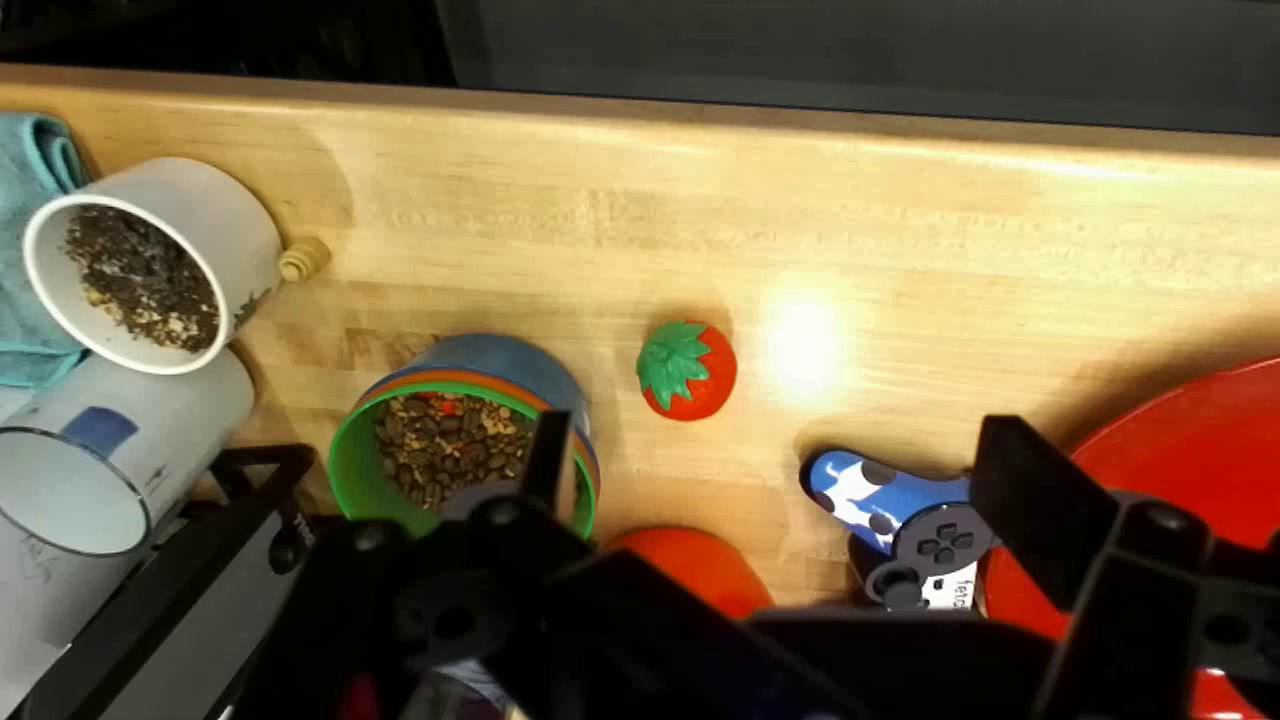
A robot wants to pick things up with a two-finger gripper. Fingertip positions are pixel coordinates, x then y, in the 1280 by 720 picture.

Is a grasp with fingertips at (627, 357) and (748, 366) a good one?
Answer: Yes

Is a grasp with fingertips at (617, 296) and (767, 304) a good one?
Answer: No

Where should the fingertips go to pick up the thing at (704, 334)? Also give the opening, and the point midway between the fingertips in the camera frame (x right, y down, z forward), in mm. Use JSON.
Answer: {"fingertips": [[617, 347], [759, 358]], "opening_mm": 64, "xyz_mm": [21, -3, 330]}

